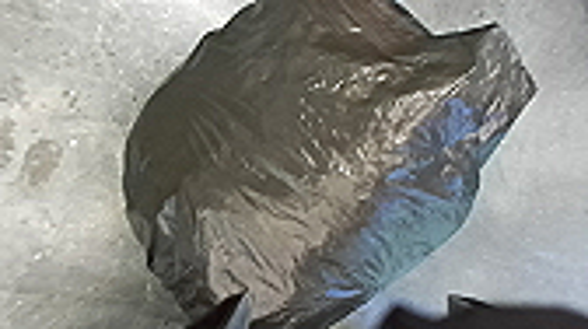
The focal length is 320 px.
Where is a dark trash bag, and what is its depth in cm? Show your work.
Position in the image: (316, 134)
Edges: (153, 264), (479, 29)
Size in pixels = sqrt((479 - 153)^2 + (264 - 29)^2) = 402 px
True size ≈ 26.4 cm
Distance from the camera = focal length * true size / size in pixels = 320 * 26.4 / 402 = 21.0 cm
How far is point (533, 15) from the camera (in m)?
0.62
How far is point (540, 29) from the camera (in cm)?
64.1
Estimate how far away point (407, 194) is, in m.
0.21
